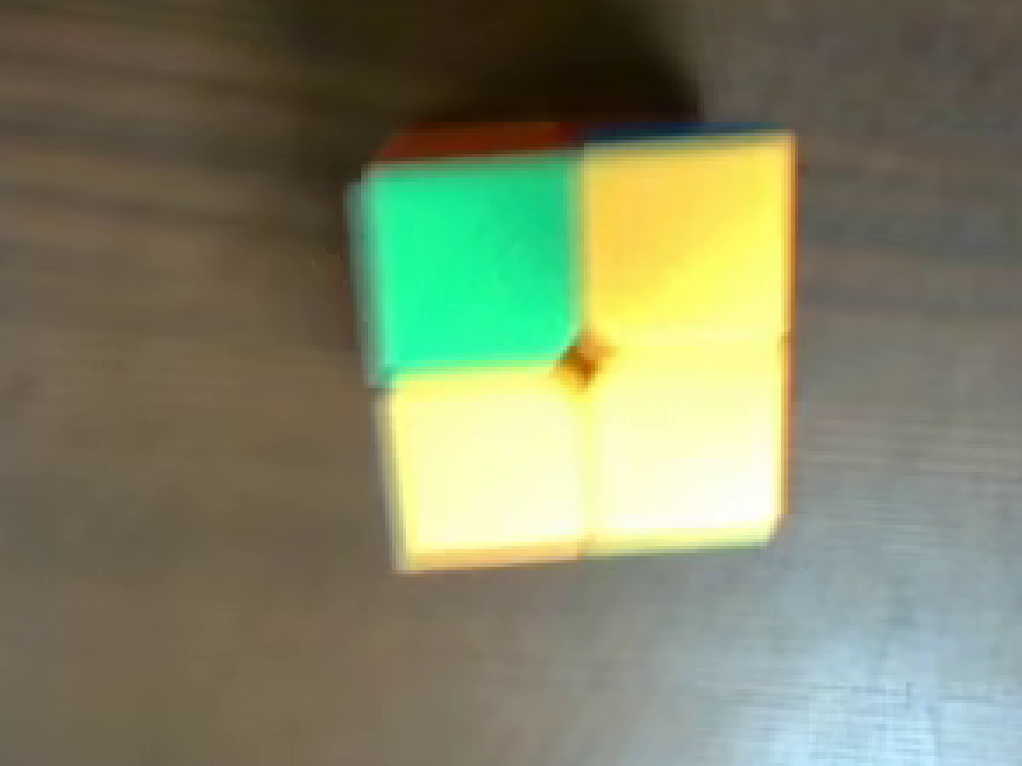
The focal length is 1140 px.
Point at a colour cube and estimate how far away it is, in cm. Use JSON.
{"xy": [568, 250], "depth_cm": 13.7}
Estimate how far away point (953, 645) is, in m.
0.211
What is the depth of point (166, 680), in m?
0.215
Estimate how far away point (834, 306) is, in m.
0.187
